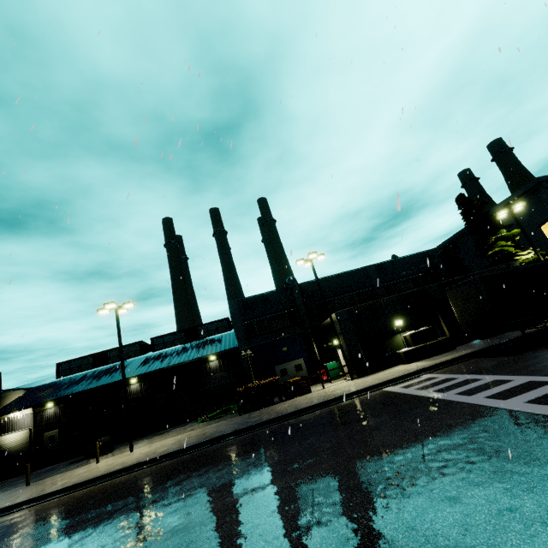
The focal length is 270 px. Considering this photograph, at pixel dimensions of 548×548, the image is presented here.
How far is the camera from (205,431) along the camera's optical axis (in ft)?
55.3

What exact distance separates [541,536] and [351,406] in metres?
10.3

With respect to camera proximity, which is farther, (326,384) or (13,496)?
(326,384)

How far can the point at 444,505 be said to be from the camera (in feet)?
14.5

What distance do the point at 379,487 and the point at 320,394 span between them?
12.9 meters

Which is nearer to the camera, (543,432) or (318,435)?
(543,432)

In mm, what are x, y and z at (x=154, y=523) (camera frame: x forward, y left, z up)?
(6961, 3035, -6341)

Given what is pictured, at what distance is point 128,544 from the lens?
631 centimetres

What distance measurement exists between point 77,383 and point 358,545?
34.7 metres

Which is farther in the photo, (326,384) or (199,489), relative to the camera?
(326,384)

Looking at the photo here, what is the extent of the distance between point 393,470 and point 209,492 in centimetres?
524

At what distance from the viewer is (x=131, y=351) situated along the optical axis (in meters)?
36.8

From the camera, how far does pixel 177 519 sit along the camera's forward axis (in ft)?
22.3

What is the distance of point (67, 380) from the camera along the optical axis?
3136 cm

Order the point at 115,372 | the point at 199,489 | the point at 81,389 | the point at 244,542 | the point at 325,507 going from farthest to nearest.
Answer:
1. the point at 115,372
2. the point at 81,389
3. the point at 199,489
4. the point at 325,507
5. the point at 244,542

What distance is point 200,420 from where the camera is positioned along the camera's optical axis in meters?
22.8

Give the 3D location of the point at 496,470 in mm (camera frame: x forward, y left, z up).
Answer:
(4926, -3995, -3533)

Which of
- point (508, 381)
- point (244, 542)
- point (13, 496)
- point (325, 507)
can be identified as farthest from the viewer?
point (13, 496)

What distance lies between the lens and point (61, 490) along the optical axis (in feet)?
42.7

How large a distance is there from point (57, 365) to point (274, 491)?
40860mm

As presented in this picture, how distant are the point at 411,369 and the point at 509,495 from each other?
1373 centimetres

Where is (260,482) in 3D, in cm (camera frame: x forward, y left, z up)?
(751, 36, -572)

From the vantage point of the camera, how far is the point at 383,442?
7.73m
